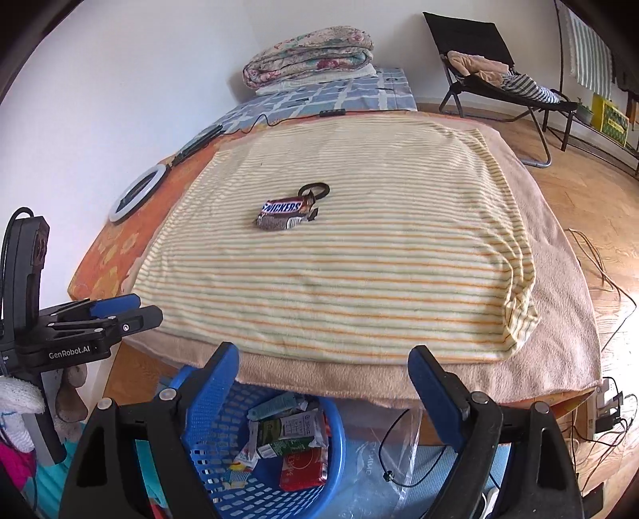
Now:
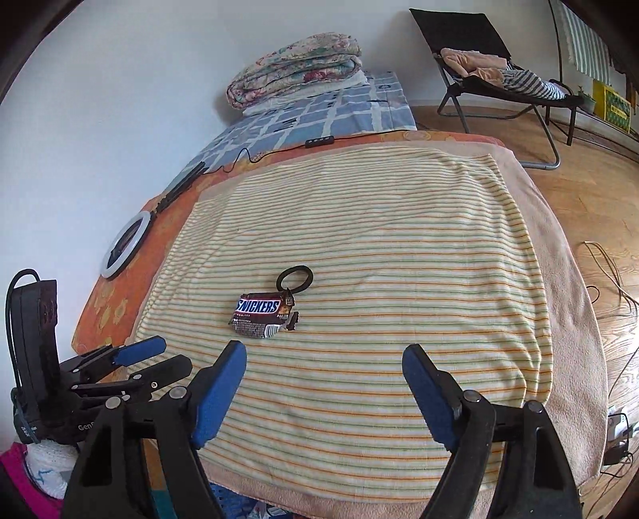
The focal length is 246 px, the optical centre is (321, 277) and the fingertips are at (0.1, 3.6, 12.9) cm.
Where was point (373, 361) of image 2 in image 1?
[383, 240]
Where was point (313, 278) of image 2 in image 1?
[329, 190]
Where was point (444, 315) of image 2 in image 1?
[438, 216]
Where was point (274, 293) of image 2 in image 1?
[297, 197]
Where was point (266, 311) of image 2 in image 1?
[289, 211]
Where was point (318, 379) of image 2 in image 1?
[336, 253]
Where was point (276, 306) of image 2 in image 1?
[298, 206]
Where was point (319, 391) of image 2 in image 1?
[336, 262]
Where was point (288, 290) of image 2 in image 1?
[310, 194]
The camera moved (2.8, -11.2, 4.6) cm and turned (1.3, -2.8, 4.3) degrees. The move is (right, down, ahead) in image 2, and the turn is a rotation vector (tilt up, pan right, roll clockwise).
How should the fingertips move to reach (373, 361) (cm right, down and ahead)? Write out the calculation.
Same point in image 1: (383, 240)
Lens distortion: small
Without the rotation = (383, 240) rotated by (-1.3, 2.8, -4.3) degrees = (393, 240)
Disparity in y = 240 - 361 = -121 px
Pixels from centre = 240 - 277 = -37 px
Depth = (focal length * move down - pixels from centre * move ahead) / disparity = (246 * (-11.2) - (-37) * 4.6) / (-121) = (-2755.2 - (-170.2)) / (-121) = -2585 / (-121) = 21.4 cm
Right of the camera ≈ 4.8 cm
Down from the camera ≈ 7.7 cm
From the fingertips = (right, down, depth) - fingertips = (4.8, 7.7, 21.4) - (0.1, 3.6, 12.9) = (4.7, 4.1, 8.5) cm
Between the fingers? no
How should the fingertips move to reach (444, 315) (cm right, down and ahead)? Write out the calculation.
Same point in image 1: (438, 216)
Lens distortion: too large to triangulate
Depth by eye ≈ 20.6 cm
Right of the camera ≈ 11.4 cm
Down from the camera ≈ 3.5 cm
From the fingertips = (right, down, depth) - fingertips = (11.4, 3.5, 20.6) - (0.1, 3.6, 12.9) = (11.3, -0.1, 7.7) cm
Between the fingers? no
